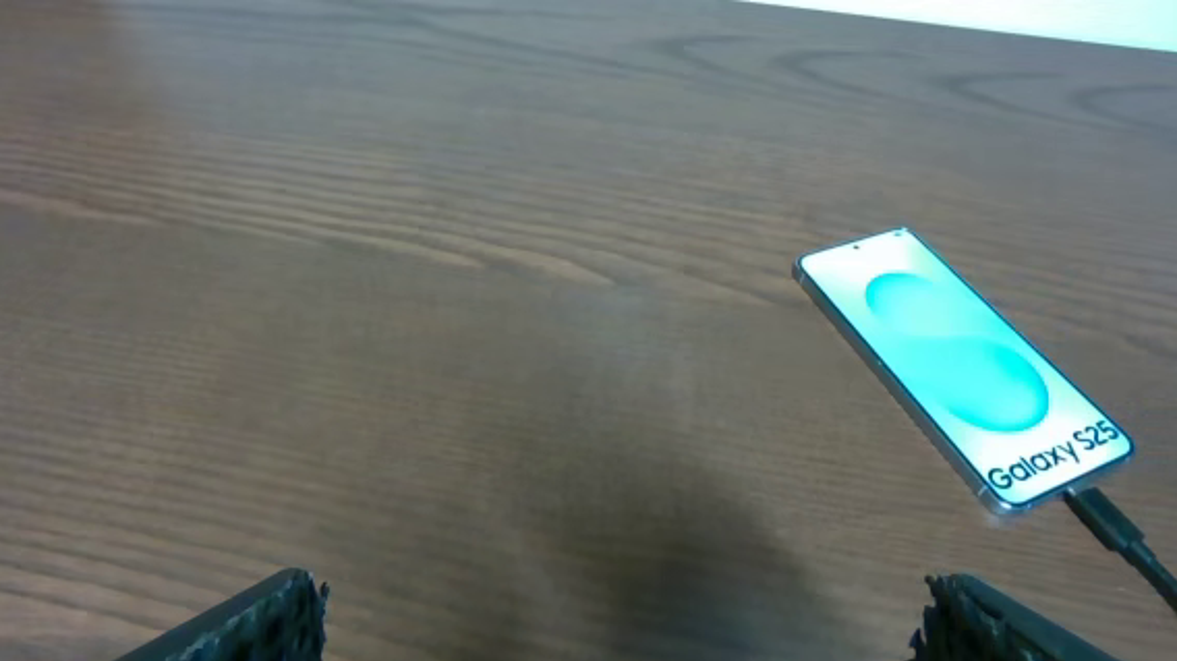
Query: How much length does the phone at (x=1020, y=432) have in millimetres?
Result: 144
